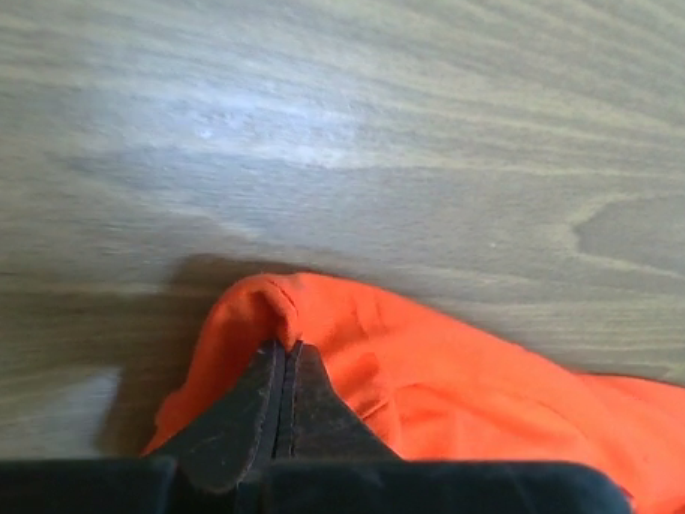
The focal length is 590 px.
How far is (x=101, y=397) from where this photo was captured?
0.480ft

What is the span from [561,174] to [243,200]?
130mm

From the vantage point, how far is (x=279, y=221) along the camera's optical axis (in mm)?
162

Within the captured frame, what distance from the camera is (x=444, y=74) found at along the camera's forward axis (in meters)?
0.180

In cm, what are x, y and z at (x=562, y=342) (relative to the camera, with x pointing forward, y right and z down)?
(25.7, 9.5, 3.7)

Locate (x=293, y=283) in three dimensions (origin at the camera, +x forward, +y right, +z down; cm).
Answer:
(16.2, -1.4, 0.8)

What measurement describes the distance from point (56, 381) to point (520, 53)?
170 millimetres

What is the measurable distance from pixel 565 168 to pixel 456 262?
0.194 feet

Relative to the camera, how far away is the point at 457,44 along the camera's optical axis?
18.0 cm

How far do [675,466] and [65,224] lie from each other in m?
0.371

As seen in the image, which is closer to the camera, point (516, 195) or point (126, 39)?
point (126, 39)

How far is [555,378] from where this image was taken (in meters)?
0.245

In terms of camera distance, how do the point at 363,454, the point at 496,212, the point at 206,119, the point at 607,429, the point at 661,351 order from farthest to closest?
the point at 661,351 → the point at 607,429 → the point at 496,212 → the point at 206,119 → the point at 363,454

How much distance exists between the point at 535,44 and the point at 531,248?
0.238 ft

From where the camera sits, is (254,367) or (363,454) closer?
(363,454)

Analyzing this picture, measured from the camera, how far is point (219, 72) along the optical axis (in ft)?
0.465

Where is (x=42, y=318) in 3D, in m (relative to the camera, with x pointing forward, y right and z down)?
(0.133, -0.070, 0.014)

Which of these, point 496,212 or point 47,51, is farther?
point 496,212

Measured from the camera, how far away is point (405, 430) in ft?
0.669

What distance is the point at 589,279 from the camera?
10.05 inches

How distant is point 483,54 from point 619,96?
76mm

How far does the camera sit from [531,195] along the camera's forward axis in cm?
21.8

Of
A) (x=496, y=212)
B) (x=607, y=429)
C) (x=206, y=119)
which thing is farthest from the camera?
(x=607, y=429)
